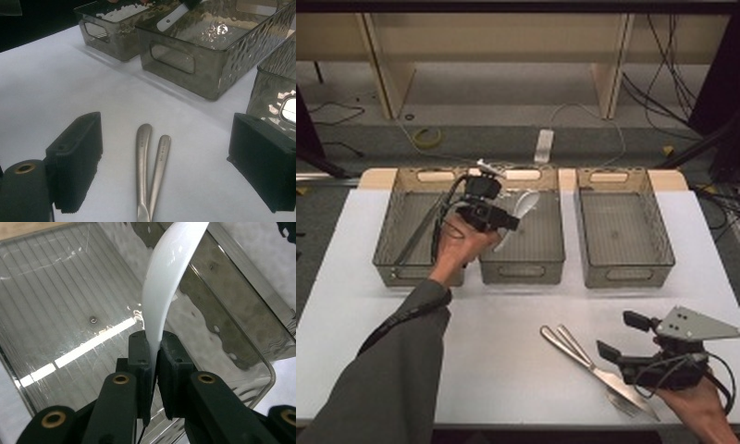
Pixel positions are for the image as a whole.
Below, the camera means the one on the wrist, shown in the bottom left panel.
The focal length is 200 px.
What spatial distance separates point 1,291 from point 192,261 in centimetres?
19.6

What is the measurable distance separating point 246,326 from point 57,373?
0.617ft

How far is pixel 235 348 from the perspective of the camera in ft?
0.58

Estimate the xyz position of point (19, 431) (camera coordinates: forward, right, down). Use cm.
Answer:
(15.2, -10.2, 7.9)

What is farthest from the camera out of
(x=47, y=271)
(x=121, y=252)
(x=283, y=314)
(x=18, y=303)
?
(x=283, y=314)

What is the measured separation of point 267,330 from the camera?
0.642 ft

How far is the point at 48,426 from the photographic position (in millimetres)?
49

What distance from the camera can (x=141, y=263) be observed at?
0.22 metres

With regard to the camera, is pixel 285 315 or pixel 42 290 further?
pixel 285 315

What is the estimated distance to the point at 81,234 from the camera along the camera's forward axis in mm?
236

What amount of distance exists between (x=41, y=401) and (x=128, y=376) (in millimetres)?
131

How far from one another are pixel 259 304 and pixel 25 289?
8.80 inches

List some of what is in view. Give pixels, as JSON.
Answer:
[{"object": "white plastic spoon", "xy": [160, 301]}]

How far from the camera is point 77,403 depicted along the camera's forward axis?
17.2cm

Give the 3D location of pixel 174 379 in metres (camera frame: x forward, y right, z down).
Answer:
(0.075, 0.010, 0.017)

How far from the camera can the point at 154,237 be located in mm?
189

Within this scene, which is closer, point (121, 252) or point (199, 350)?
point (199, 350)

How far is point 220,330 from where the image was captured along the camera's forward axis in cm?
18.0
